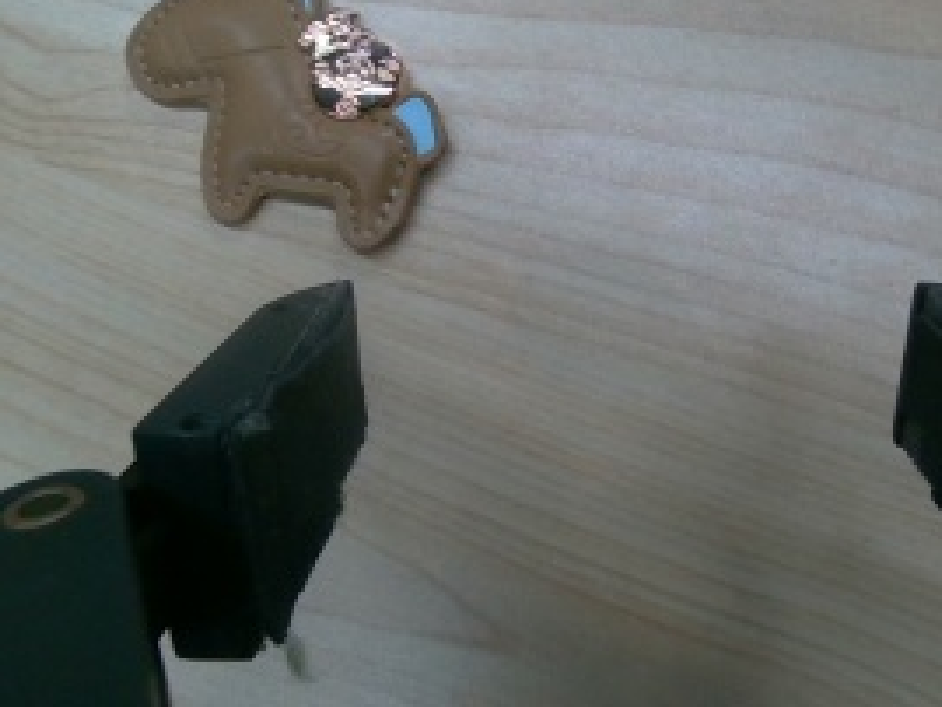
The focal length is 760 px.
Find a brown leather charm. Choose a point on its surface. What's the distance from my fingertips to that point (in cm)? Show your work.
Where the fingertips would meet: pixel (629, 330), depth ≈ 11.2 cm
Brown leather charm: pixel (327, 134), depth ≈ 12.4 cm
Ahead = object depth - fingertip depth = 12.4 - 11.2 = 1.2 cm
Right of the fingertips ≈ -4.8 cm
Down from the fingertips ≈ -3.1 cm
Distance = sqrt(ahead^2 + right^2 + down^2) = sqrt(1.2^2 + (-4.8)^2 + (-3.1)^2) = 5.8 cm
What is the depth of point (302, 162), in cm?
12.5
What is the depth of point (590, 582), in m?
0.125
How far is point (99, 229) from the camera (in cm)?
13.0
